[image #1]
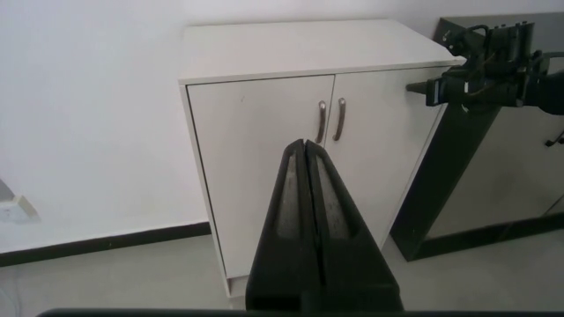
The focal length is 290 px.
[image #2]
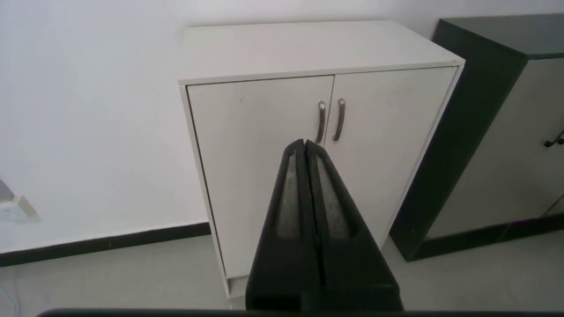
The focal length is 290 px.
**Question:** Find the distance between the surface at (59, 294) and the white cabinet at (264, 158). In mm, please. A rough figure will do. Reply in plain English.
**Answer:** About 970 millimeters.

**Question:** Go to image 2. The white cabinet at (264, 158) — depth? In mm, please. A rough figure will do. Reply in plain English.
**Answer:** That's 643 millimeters.

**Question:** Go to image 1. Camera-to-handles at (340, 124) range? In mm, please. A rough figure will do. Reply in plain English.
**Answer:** Roughly 634 millimeters from the viewpoint.

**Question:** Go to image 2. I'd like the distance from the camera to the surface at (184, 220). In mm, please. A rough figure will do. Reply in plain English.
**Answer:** It's about 1139 millimeters away.

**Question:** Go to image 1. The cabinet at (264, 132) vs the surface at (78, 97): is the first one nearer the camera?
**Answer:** yes

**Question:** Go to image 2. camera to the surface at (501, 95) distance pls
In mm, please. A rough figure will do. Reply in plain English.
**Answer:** Looks like 749 millimeters.

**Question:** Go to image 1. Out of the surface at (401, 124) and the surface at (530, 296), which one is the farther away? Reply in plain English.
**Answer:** The surface at (530, 296) is the more distant one.

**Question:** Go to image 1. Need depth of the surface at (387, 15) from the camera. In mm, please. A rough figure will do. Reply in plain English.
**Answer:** The surface at (387, 15) sits about 810 millimeters away.

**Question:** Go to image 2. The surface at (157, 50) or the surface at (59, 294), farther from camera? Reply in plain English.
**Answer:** The surface at (59, 294) is further away.

